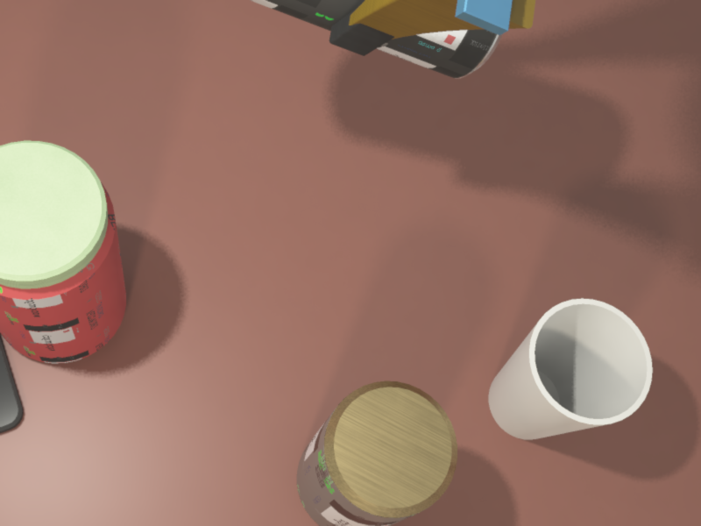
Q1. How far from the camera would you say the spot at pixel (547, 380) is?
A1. The estimated depth of the spot at pixel (547, 380) from the camera is 62.1 cm.

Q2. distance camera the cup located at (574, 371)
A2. The cup located at (574, 371) has a depth from the camera of 59.5 cm.

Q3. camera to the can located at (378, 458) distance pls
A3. The z-distance from the camera to the can located at (378, 458) is 46.7 cm.

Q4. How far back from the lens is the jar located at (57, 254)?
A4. The depth of the jar located at (57, 254) is 44.7 cm.

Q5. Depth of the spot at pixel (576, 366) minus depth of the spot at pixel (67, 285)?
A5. The spot at pixel (576, 366) sits deeper in the scene than the spot at pixel (67, 285), by 13.0 cm.

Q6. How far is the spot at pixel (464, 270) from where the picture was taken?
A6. Along the camera's viewing axis, the spot at pixel (464, 270) is 64.2 cm out.

